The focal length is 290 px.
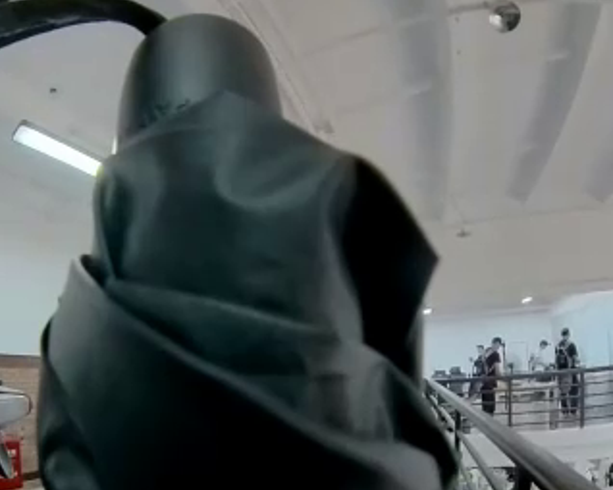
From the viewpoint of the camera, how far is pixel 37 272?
81.99 inches

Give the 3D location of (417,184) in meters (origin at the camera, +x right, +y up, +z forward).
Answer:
(1.405, 0.788, 3.898)

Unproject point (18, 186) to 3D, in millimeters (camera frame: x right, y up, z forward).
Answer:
(-2590, 764, 1955)

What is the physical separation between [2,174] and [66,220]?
852 mm

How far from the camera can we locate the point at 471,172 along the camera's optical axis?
3.673 m

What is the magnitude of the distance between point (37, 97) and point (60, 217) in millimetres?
1405

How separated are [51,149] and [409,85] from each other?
2.786m

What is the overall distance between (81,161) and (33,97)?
65.2cm

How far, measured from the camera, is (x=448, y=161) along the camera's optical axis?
335.8 centimetres

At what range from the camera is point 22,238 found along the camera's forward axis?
197.7 cm

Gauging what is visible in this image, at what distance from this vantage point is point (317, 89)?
2.436m

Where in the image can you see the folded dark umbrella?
(234, 388)

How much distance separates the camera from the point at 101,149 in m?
2.143

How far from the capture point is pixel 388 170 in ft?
11.813

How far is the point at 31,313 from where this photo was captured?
6.297 ft
